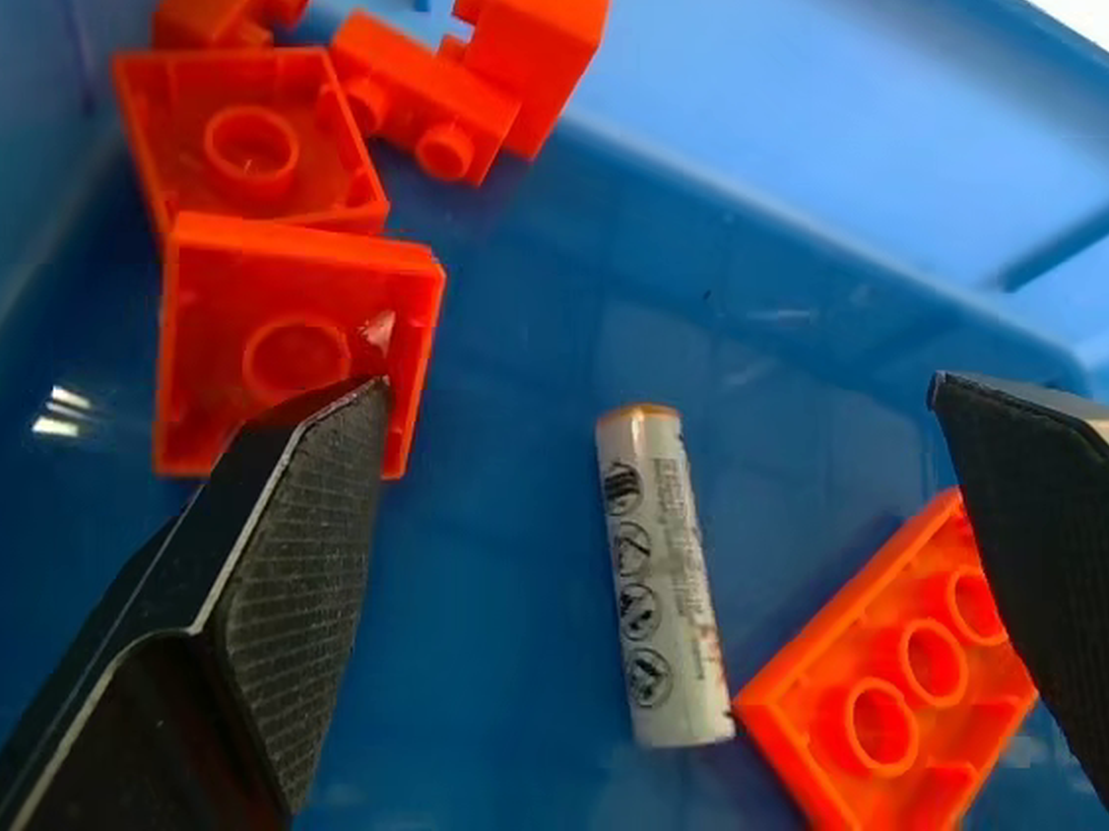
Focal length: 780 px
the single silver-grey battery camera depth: 123 mm
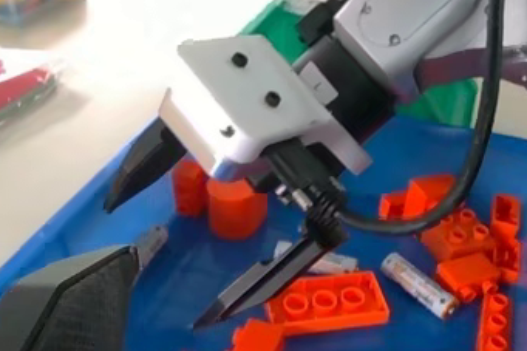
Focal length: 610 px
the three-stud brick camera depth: 305 mm
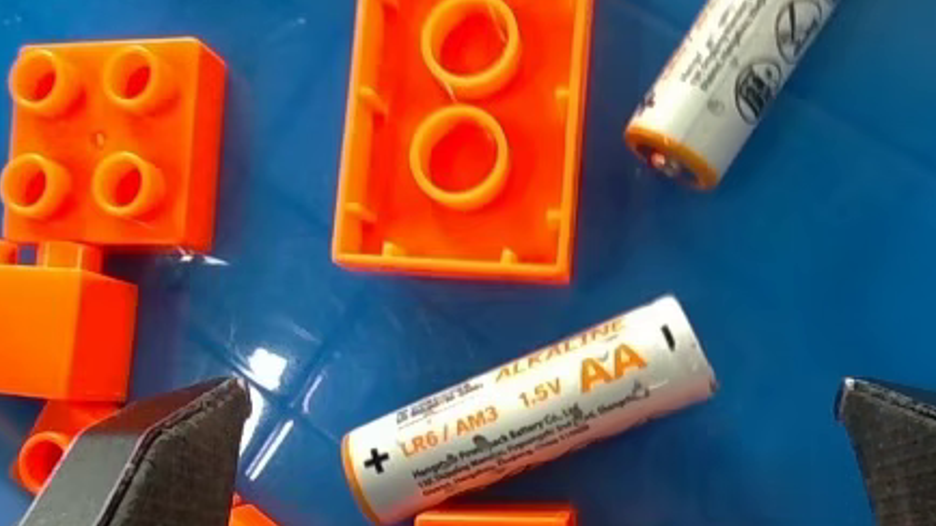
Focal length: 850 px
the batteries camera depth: 114 mm
